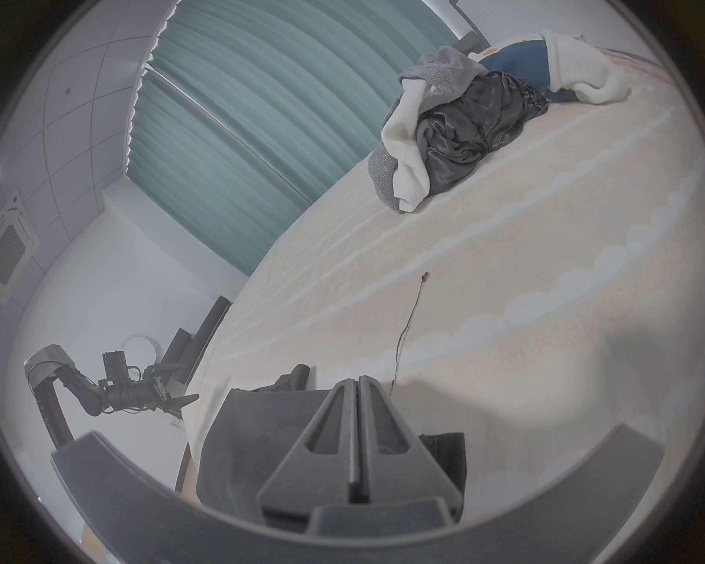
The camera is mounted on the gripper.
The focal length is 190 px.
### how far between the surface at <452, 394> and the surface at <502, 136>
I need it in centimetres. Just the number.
27.5

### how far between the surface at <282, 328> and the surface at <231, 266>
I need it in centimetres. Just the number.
268.8

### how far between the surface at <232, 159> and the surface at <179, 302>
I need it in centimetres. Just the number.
184.0

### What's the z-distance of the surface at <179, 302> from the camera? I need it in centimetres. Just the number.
189.5

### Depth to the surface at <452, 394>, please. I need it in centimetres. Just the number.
8.0

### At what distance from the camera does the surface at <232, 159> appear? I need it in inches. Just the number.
53.7

